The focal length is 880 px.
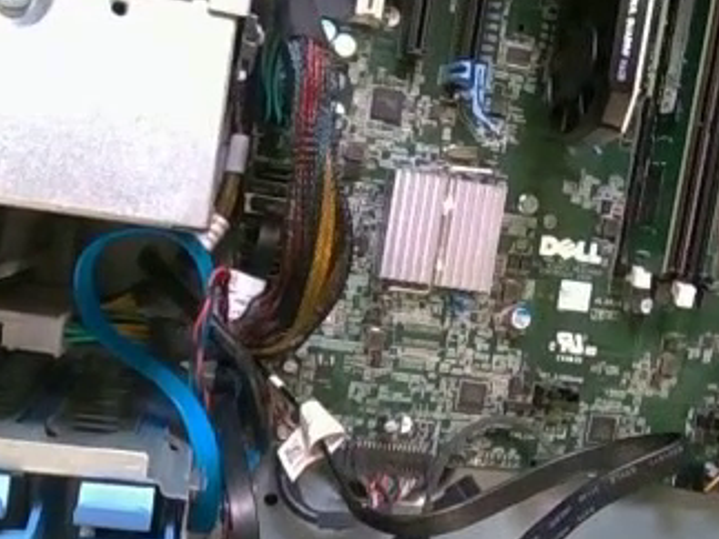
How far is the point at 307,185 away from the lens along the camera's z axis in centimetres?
25.1

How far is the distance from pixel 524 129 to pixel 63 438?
0.22m

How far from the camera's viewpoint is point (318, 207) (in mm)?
252

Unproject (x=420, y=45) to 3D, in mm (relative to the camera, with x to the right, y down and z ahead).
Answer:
(22, -81, 324)

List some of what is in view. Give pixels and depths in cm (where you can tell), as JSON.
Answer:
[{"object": "blue wire", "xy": [187, 407]}, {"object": "flat black wire", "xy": [598, 486]}, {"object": "grey sheet-metal drive cage", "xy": [34, 453], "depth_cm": 18.8}]

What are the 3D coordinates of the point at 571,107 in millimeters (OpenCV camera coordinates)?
(70, -53, 294)

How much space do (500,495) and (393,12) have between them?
186 mm

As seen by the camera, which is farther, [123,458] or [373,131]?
[373,131]

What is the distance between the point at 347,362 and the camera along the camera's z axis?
0.34 metres

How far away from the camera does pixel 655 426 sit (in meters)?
0.36

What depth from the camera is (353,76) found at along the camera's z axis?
1.076 ft

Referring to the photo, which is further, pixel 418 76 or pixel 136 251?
pixel 418 76

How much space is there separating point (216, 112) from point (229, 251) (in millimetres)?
148

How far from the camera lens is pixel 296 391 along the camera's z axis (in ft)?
1.09

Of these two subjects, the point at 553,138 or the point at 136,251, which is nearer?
the point at 136,251

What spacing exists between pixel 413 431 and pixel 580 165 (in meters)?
0.12

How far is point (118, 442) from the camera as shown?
0.20 m

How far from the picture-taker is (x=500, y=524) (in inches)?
13.97
